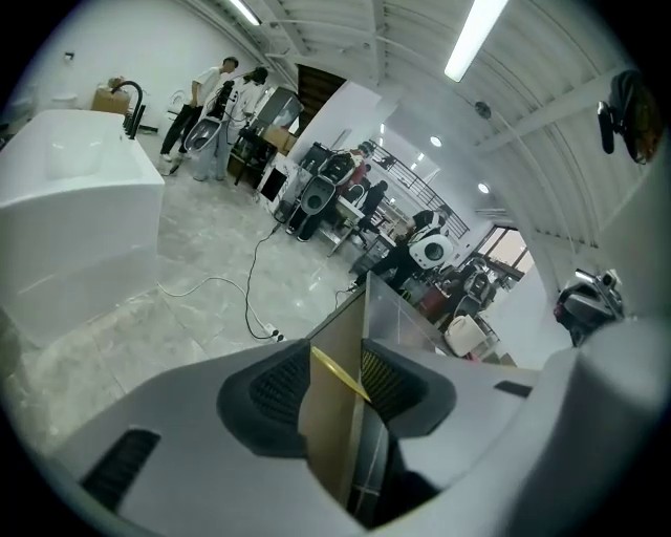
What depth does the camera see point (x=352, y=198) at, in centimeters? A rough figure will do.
240 cm, roughly.
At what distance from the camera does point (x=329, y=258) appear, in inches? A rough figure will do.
Approximately 93 in.
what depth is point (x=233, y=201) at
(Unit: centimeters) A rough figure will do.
Point (x=233, y=201) sits about 175 cm away.
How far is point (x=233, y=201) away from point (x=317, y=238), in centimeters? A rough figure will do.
Around 140 cm.
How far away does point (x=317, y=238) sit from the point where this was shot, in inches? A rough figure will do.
Point (x=317, y=238) sits about 105 in away.
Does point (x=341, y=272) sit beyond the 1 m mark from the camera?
yes
